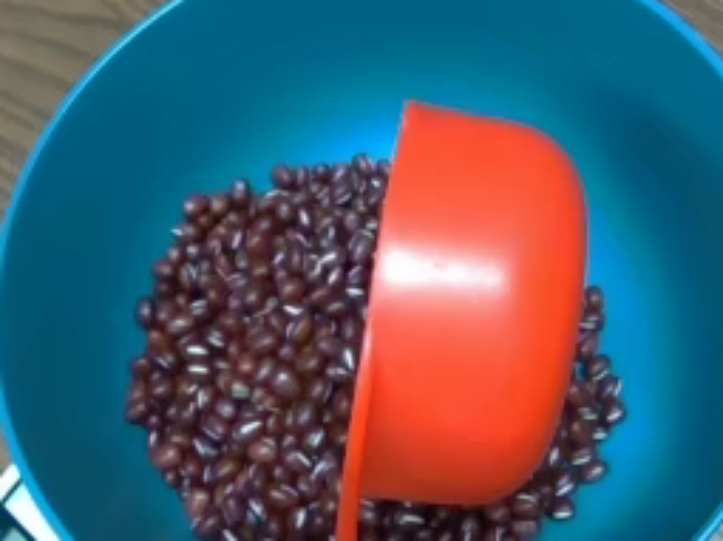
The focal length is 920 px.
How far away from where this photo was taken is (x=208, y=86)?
24.2 cm

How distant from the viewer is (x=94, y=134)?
0.225 meters

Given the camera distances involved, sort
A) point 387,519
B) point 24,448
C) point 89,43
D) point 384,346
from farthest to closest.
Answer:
point 89,43, point 387,519, point 24,448, point 384,346

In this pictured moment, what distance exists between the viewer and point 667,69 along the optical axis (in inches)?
8.14

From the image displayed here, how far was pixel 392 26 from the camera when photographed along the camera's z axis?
0.794 ft

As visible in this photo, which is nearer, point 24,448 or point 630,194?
point 24,448

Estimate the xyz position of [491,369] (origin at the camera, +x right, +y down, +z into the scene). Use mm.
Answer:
(19, 15, 134)

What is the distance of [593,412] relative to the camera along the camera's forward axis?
0.229 metres

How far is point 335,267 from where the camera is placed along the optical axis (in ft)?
0.793

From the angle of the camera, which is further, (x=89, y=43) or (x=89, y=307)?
(x=89, y=43)

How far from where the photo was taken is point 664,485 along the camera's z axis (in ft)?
0.658

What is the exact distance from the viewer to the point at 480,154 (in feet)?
0.473

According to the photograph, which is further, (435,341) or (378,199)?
(378,199)

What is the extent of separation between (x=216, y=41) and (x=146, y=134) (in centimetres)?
2.9

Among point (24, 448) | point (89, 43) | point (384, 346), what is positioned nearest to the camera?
point (384, 346)

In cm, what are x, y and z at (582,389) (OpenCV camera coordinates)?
(5.5, 3.0, 22.8)

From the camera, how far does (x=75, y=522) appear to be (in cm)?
18.1

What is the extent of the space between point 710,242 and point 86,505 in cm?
14.9

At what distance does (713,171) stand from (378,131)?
97 mm

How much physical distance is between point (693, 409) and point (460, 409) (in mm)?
93

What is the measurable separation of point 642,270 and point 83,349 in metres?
0.141

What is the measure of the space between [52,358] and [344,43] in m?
0.109

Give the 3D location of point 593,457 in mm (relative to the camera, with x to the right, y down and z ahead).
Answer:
(57, 46, 223)
